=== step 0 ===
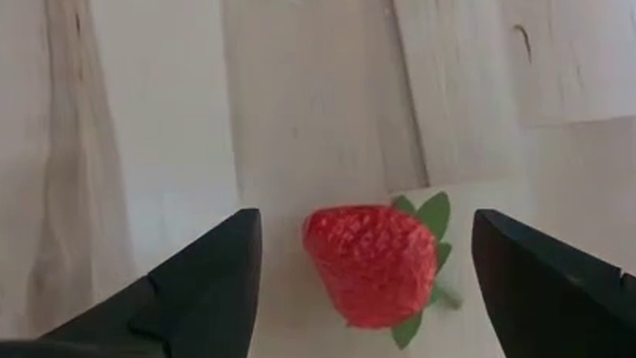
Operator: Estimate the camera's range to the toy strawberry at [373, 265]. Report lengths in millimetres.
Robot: 125 mm.
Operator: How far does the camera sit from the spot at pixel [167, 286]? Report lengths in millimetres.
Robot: 73 mm.
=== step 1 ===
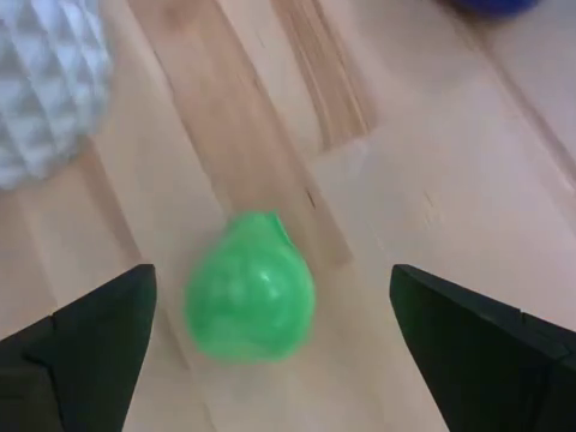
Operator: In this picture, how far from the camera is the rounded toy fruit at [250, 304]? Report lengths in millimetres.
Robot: 130 mm.
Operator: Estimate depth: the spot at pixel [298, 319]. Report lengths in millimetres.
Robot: 139 mm.
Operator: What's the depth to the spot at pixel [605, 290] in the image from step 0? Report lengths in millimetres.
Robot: 71 mm.
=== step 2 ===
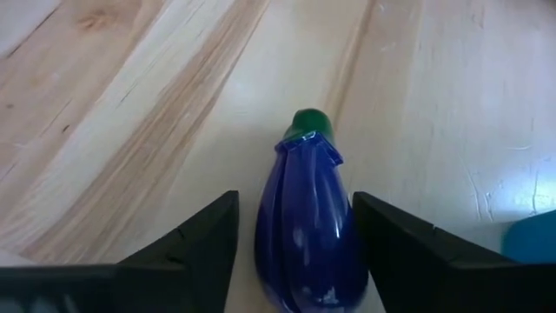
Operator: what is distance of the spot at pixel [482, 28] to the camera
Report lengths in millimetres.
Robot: 183 mm.
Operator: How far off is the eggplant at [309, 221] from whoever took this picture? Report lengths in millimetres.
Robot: 86 mm.
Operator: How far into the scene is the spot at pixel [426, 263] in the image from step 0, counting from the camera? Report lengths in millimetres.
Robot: 128 mm.
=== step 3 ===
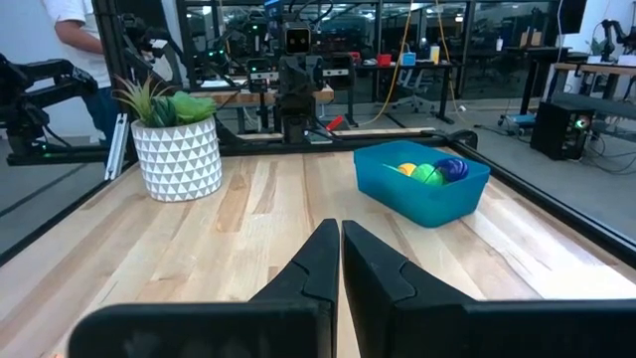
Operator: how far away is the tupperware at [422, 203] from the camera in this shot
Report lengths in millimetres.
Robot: 431 mm.
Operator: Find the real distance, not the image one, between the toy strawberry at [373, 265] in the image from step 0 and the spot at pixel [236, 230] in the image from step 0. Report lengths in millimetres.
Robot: 42 mm.
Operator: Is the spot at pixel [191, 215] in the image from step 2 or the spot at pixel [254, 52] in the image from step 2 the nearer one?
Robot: The spot at pixel [191, 215] in the image from step 2.
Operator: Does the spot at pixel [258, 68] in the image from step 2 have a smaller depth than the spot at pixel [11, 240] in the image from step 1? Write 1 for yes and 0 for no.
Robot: 1
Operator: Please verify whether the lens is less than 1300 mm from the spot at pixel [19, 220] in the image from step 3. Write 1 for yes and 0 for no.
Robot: 0
